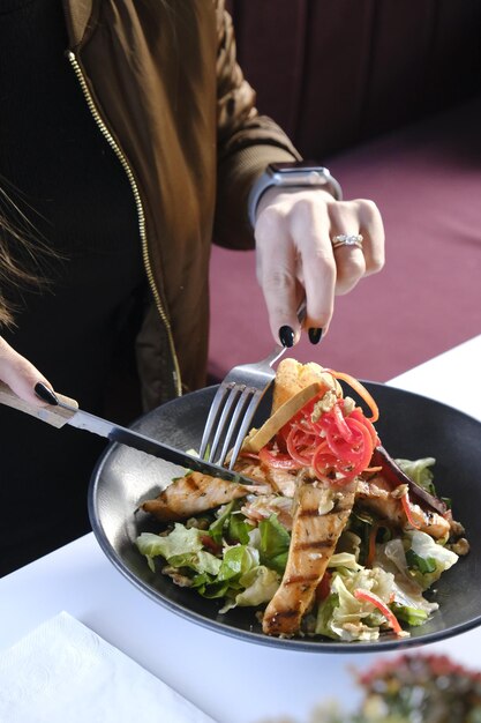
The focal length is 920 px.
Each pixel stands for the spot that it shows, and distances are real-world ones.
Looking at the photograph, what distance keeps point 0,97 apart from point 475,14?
1978 millimetres

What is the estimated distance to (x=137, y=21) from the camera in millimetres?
1262

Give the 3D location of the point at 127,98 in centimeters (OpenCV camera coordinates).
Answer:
(-16, -36, 127)

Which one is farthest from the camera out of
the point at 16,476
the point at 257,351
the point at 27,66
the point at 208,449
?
the point at 257,351

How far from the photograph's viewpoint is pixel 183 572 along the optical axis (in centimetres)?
84

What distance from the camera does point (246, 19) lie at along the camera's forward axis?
2145mm

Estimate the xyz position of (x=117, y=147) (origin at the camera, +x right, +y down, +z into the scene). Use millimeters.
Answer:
(-167, -289, 1243)

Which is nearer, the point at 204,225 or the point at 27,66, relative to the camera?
the point at 27,66

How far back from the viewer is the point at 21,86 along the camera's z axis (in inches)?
45.6

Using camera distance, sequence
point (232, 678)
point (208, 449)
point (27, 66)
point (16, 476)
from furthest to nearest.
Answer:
point (16, 476), point (27, 66), point (208, 449), point (232, 678)

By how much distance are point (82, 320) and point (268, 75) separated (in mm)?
1151

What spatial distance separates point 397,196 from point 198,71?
1.02 metres

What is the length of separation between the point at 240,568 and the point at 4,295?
1.91ft

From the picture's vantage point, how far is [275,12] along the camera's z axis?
2178 millimetres

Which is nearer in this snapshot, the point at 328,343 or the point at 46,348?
the point at 46,348

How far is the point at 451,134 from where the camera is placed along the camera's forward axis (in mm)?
2570

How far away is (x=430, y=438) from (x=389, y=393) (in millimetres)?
74

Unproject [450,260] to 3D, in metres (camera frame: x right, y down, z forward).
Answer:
(0.46, -0.22, 2.03)

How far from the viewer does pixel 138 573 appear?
81 cm

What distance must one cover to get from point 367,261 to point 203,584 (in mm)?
494

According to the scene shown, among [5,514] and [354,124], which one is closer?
[5,514]

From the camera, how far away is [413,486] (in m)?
0.90

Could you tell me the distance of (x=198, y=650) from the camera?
0.78 m
